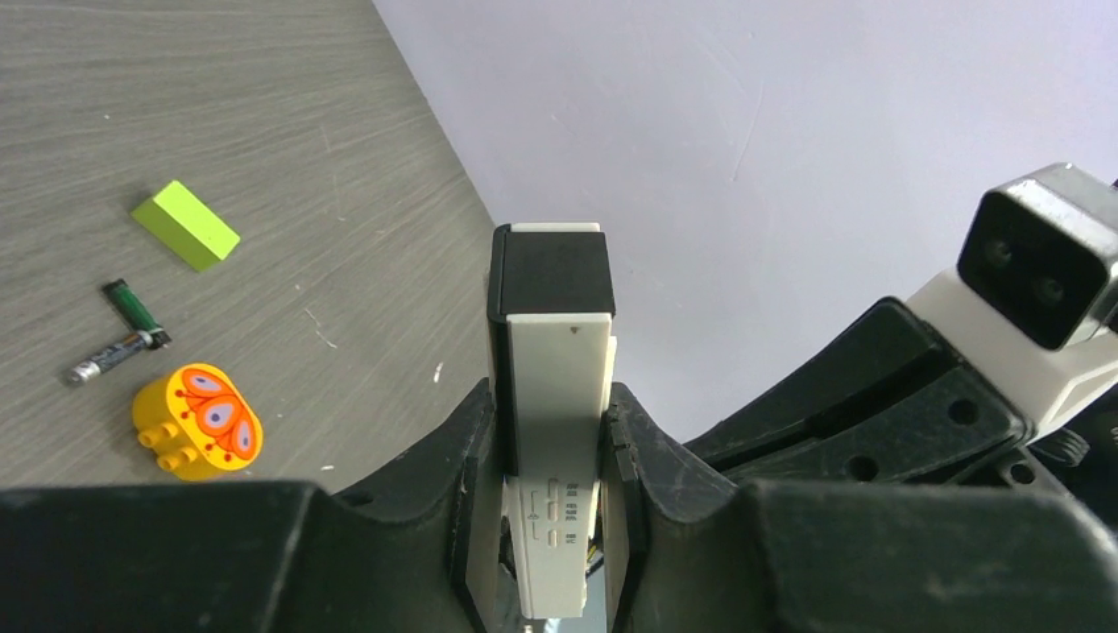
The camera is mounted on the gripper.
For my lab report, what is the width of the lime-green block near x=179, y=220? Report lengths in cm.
3.3 centimetres
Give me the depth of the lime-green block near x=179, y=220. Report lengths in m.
0.336 metres
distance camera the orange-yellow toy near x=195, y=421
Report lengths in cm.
29.9 centimetres
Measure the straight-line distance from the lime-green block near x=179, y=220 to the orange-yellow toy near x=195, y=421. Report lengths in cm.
12.3 centimetres
